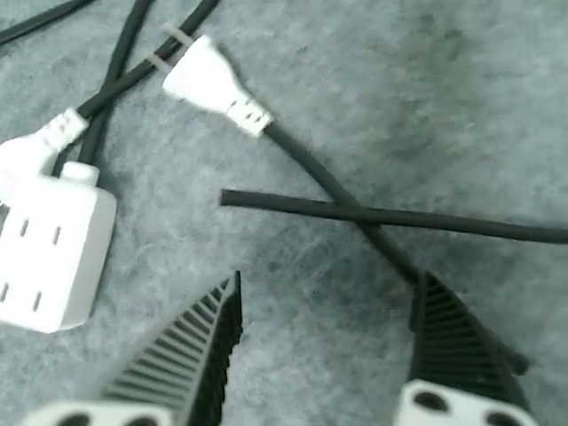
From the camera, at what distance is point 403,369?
13.9cm

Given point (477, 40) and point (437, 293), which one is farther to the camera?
point (477, 40)

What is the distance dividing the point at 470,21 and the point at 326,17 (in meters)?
0.054

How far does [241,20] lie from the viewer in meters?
0.156

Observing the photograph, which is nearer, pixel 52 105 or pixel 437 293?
pixel 437 293

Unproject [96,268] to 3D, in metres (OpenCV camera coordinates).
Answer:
(-0.066, 0.020, 0.143)

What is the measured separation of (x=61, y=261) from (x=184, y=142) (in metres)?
0.059

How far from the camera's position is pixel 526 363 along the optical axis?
13.4cm

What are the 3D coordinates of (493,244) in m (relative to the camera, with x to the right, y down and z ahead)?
(0.075, 0.011, 0.142)

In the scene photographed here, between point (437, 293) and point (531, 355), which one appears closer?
point (437, 293)

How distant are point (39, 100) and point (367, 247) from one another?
0.140m

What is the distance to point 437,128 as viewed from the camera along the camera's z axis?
147 mm

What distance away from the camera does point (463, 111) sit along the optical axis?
14.7cm

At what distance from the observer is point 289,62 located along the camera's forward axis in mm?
153

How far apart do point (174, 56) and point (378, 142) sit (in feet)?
0.276

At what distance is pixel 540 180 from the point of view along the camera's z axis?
0.468ft

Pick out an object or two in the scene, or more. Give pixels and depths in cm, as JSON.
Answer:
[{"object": "socket block", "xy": [49, 253], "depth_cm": 13.2}]

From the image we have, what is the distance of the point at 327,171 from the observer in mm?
142
